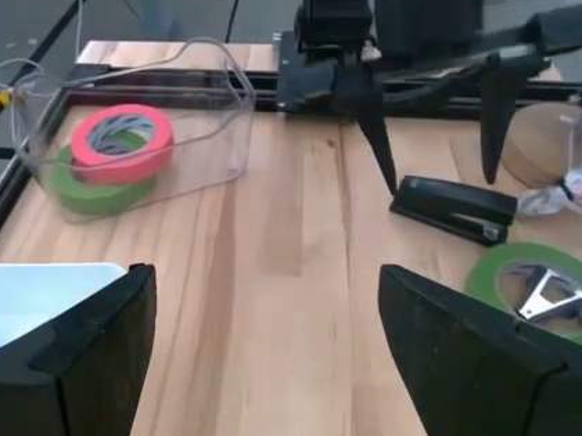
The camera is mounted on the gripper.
### Tell me which way, left or right, the TCP should go for the metal stapler remover at (539, 294). Return JSON.
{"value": "right"}

### After going 40 centimeters forward, am I still short of the metal stapler remover at (539, 294)? Return JSON.
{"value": false}

